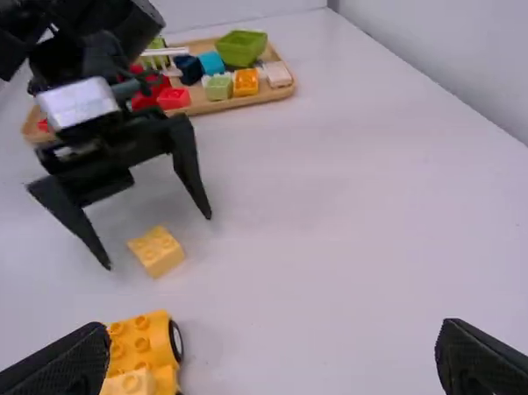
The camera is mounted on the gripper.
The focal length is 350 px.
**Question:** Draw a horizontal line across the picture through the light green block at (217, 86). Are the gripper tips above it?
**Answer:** No

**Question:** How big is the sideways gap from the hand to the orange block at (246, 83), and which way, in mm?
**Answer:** Left by 39 mm

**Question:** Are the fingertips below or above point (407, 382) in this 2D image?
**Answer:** Above

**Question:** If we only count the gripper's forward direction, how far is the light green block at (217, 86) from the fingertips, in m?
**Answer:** 0.43 m

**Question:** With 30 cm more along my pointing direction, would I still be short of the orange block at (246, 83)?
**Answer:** Yes

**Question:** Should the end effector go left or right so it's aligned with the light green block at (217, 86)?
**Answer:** Left

